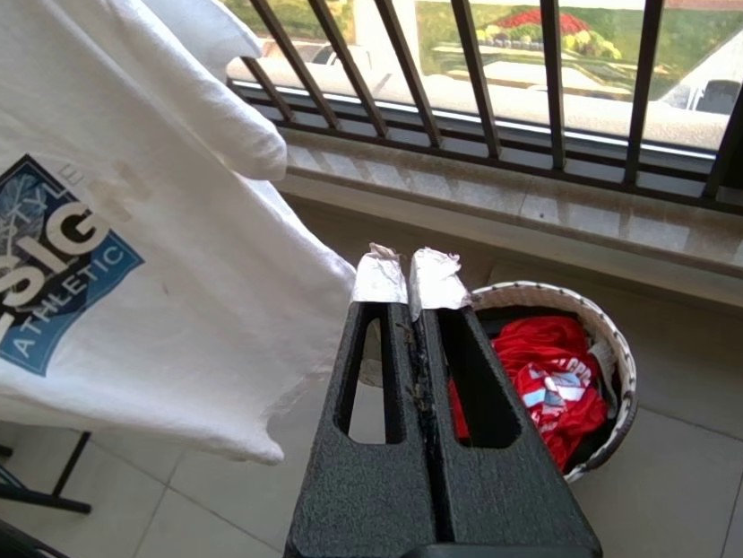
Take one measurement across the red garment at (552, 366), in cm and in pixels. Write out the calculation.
Actual span ~ 21.5 cm
Edges: (527, 319), (588, 433)
Apparent span = sqrt((588 - 527)**2 + (433 - 319)**2) = 129 px
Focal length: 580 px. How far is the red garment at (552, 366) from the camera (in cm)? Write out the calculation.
Depth = focal length * actual span / apparent span = 580 * 21.5 / 129 = 96.7 cm
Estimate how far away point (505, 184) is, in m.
1.164
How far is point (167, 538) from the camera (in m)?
1.408
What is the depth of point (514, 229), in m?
1.219
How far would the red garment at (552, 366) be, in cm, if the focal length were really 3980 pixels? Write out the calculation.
Depth = focal length * actual span / apparent span = 3980 * 21.5 / 129 = 663.3 cm
